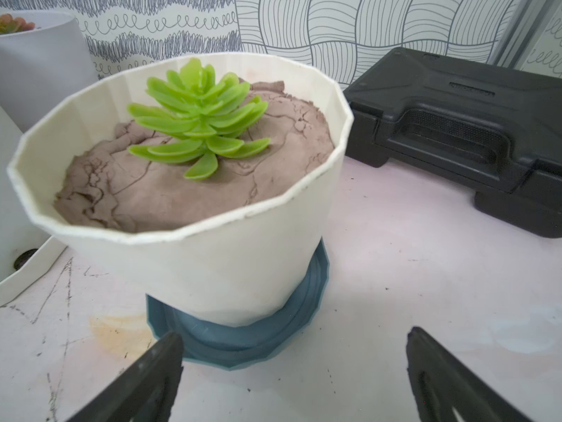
[request] Is the spot at pixel column 518, row 121 in front of the spot at pixel column 92, row 210, as seen from the camera? Yes or no?
[reply] no
[request] Could you check which is nearer to the camera, the spot at pixel column 469, row 398 or the spot at pixel column 386, row 220?
[reply] the spot at pixel column 469, row 398
[request] is the camera less than 0.7 m away from the spot at pixel column 438, row 63
Yes or no?
[reply] yes
[request] If I'm looking through this camera, how far away is the spot at pixel column 344, row 64 (meters)?
[reply] 0.365 m
[request] Please tell me the depth of the spot at pixel column 481, row 111 as seen from the camera. I need it in meters.
[reply] 0.213 m
[request] Please estimate how far the spot at pixel column 481, row 111 lies from the spot at pixel column 386, row 220. I need it in meters.
[reply] 0.132 m
